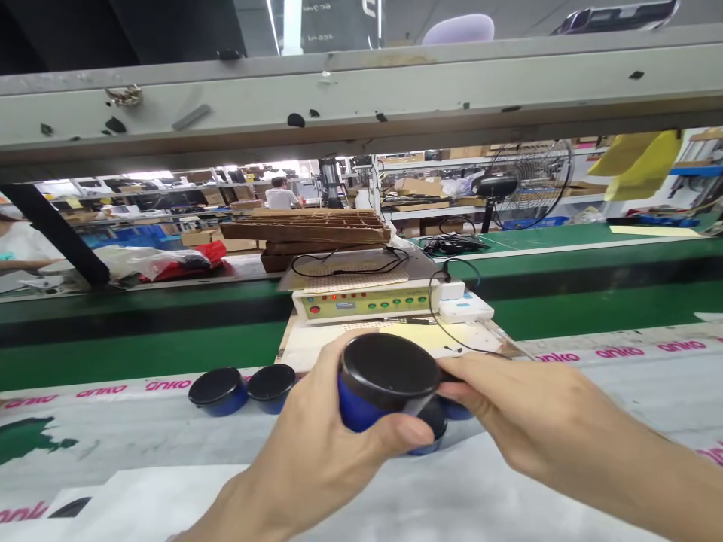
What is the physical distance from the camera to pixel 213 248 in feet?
3.075

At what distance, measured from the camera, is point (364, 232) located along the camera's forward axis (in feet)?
2.231

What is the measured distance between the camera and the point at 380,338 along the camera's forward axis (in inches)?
6.19

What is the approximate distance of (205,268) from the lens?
81.3 centimetres

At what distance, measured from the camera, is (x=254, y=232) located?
661 millimetres

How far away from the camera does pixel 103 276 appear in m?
0.739

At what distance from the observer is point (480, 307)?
43.1 centimetres

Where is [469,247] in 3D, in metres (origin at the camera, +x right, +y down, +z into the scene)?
(0.386, -0.112, 0.845)

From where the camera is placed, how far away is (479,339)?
0.380m

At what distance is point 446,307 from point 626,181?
78.4cm

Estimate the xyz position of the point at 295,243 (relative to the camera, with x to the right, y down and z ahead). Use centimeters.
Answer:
(-20.7, -11.6, 73.1)

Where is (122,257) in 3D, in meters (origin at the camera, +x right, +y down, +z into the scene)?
(-0.882, -0.066, 0.845)

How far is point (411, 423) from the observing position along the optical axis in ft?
0.345
